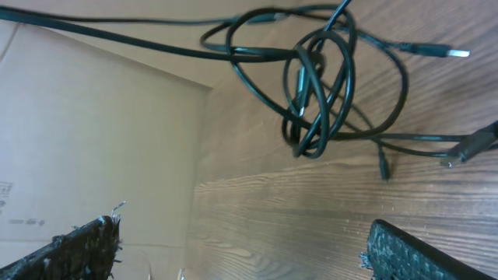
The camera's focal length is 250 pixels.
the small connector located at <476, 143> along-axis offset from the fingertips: 13 centimeters.
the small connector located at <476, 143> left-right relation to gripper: Right.
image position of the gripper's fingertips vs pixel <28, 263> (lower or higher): Higher.
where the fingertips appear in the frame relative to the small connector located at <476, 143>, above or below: Below.
